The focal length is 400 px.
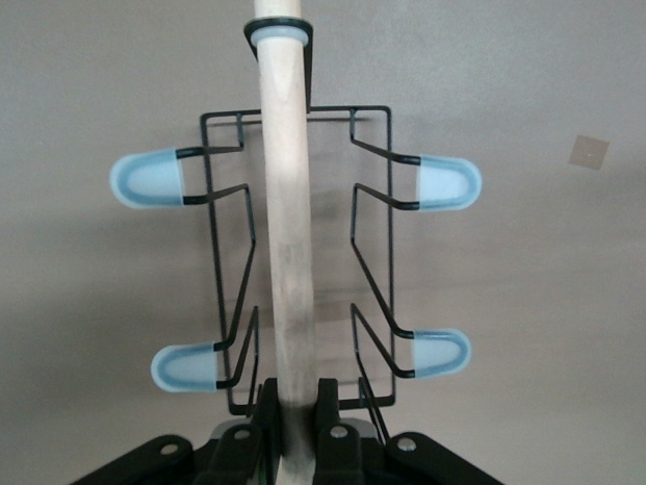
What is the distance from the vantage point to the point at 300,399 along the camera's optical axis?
0.452ft

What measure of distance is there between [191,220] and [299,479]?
23.2 centimetres

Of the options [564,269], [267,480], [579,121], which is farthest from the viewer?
[564,269]

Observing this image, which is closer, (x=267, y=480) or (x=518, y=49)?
(x=267, y=480)

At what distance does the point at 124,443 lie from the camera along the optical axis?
0.373m

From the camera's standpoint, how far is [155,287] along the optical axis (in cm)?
33.7

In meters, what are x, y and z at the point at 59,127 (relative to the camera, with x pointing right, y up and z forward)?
(-0.196, 0.086, 0.301)

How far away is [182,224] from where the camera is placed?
32.6 cm

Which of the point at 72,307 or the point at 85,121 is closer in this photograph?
the point at 85,121

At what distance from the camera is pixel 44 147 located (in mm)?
304

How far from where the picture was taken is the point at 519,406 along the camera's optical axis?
392mm

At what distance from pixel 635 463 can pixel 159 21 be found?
1.998 feet

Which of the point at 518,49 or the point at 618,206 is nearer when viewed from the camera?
the point at 518,49

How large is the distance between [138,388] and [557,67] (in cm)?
44.4

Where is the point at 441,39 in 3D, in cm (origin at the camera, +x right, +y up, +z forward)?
(8.9, 15.3, 30.4)

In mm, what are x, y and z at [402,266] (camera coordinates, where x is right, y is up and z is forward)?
(68, -21, 347)

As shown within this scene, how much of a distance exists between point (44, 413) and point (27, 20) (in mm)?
321

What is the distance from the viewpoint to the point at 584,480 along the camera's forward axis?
42.0cm

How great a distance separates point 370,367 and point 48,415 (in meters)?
0.295

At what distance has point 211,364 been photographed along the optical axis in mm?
154

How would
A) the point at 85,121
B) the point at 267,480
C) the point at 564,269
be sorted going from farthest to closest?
the point at 564,269, the point at 85,121, the point at 267,480

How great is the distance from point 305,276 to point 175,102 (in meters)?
0.230

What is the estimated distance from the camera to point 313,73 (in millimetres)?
303
